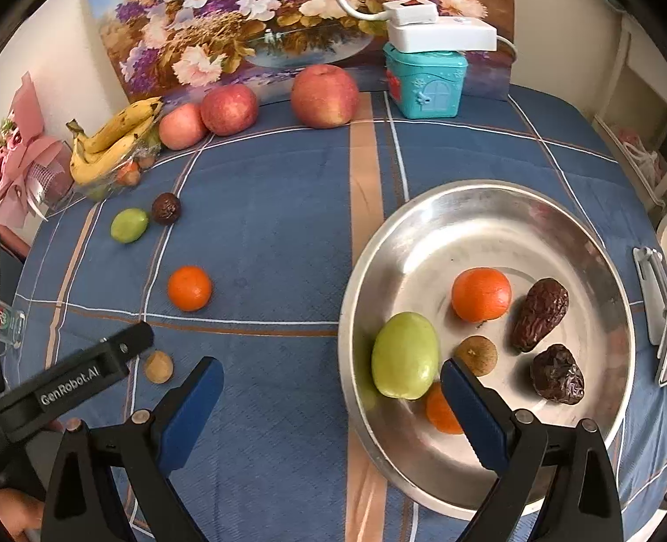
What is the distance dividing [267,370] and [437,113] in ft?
1.02

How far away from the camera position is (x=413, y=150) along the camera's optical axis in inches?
9.15

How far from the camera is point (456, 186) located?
17.6cm

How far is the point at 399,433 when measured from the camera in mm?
132

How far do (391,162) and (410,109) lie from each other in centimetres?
9.3

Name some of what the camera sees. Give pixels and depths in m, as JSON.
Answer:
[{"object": "shiny round steel plate", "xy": [485, 201], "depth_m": 0.179}]

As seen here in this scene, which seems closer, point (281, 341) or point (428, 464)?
point (428, 464)

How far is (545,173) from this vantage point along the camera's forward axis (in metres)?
0.21

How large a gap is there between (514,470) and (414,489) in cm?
8.4

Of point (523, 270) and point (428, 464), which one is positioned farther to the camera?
point (523, 270)

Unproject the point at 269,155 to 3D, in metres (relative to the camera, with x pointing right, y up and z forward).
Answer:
(-0.067, 0.122, 0.261)

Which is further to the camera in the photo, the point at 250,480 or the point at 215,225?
the point at 215,225

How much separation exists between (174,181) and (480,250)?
1.094ft

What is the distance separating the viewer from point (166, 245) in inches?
9.28

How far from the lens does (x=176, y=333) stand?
0.19 m

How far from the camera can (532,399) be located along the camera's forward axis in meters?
0.13

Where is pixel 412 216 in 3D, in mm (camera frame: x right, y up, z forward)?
(53, 37, 173)

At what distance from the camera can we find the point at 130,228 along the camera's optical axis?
23.3 cm
